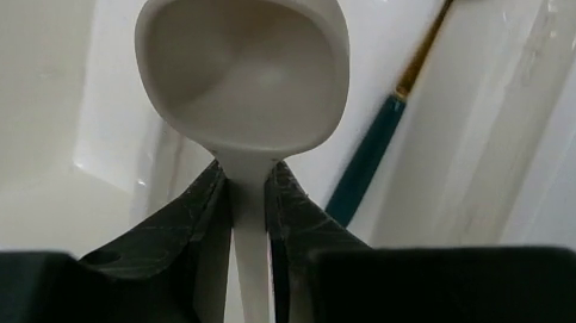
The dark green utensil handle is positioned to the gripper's right.
